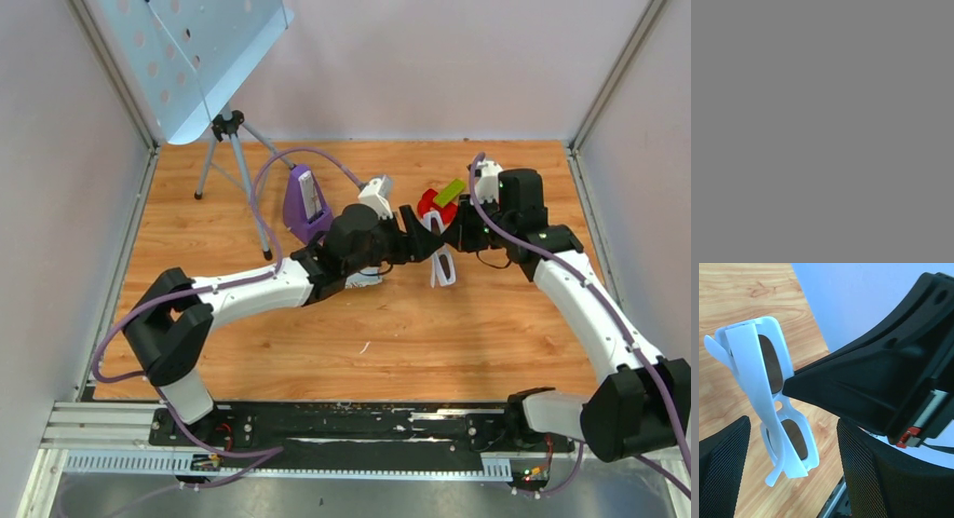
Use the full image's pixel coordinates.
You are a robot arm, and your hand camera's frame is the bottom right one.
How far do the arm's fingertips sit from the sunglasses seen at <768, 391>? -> Approximately 25 mm
